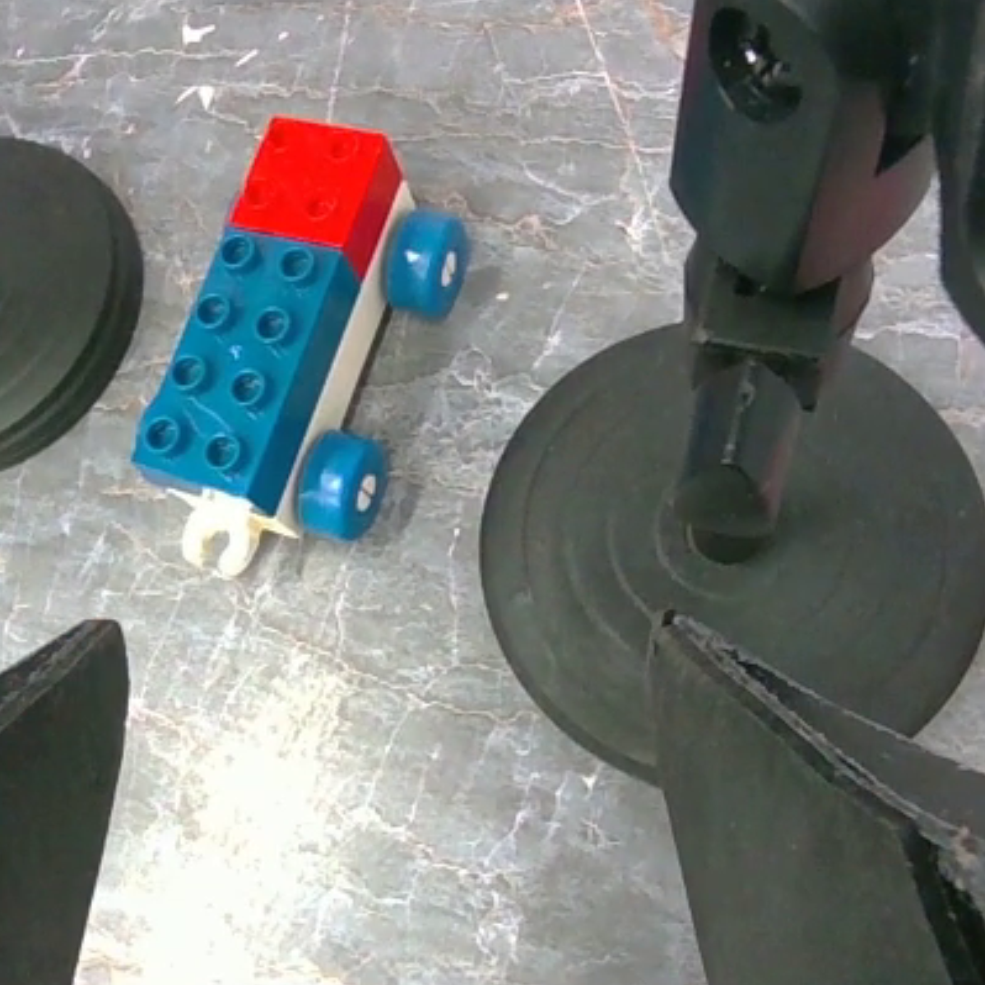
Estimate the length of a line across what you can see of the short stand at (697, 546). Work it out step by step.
Actual size ~ 11.2 cm
Edges: (484, 587), (981, 493)
Size in pixels = sqrt((981 - 484)**2 + (587 - 493)**2) = 506 px
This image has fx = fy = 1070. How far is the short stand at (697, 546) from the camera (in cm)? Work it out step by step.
Distance = focal length * actual size / size in pixels = 1070 * 11.2 / 506 = 23.7 cm
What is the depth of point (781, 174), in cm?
10.1
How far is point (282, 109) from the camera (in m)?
0.325
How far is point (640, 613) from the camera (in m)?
0.241
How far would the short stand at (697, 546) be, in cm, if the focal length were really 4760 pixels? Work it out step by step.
Distance = focal length * actual size / size in pixels = 4760 * 11.2 / 506 = 105.4 cm
